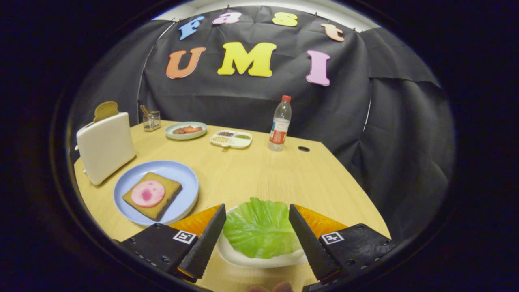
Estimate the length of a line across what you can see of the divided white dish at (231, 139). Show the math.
Physical size ≈ 17.0 cm
Opposite edges: (211, 137), (251, 141)
Size in pixels = √((251 − 211)² + (141 − 137)²) = 40 px
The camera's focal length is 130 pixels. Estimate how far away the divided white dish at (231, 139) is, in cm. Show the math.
Distance from the camera = focal length × physical size ÷ size in pixels = 130 × 17.0 ÷ 40 = 55.2 cm
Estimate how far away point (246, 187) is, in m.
0.28
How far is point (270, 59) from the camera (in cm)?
63.3
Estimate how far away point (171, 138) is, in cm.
45.2
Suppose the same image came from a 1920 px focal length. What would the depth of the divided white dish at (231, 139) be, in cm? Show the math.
Distance from the camera = focal length × physical size ÷ size in pixels = 1920 × 17.0 ÷ 40 = 816.0 cm
